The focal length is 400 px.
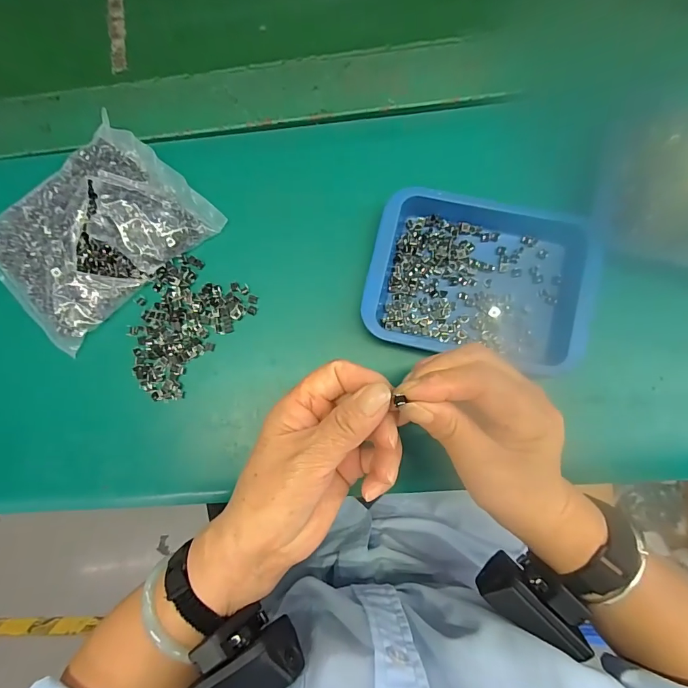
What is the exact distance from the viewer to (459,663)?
206 mm

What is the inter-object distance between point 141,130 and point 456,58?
0.865 feet

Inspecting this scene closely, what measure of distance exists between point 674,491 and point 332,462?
3.682ft

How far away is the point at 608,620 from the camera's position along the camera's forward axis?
257 mm

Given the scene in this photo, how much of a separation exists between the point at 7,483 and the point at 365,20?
112.7cm

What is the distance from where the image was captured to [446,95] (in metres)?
0.343

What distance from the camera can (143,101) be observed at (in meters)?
0.351

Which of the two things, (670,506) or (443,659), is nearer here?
(443,659)

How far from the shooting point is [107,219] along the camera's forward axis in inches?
11.78

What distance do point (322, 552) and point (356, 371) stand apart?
0.243 metres

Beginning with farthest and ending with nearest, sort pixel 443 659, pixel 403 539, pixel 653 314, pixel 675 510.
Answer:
pixel 675 510 → pixel 403 539 → pixel 653 314 → pixel 443 659

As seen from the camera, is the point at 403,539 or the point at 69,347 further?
the point at 403,539

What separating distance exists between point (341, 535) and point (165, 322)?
0.270 meters

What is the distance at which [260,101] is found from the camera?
349 mm

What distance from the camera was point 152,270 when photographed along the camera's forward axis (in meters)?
0.318

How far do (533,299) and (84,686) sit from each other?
1.318ft

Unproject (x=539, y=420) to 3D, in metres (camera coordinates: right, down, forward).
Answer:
(0.095, 0.039, 0.200)

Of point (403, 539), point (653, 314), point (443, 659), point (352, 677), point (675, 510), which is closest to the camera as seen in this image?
point (352, 677)

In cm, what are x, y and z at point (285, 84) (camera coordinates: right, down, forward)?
(-5.0, -21.2, 35.0)

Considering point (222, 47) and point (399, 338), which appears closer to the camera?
point (399, 338)

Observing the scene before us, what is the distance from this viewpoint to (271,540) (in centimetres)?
19.8

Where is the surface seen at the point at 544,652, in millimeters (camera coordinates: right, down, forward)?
(115, 180, 223)

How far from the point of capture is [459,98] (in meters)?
0.342
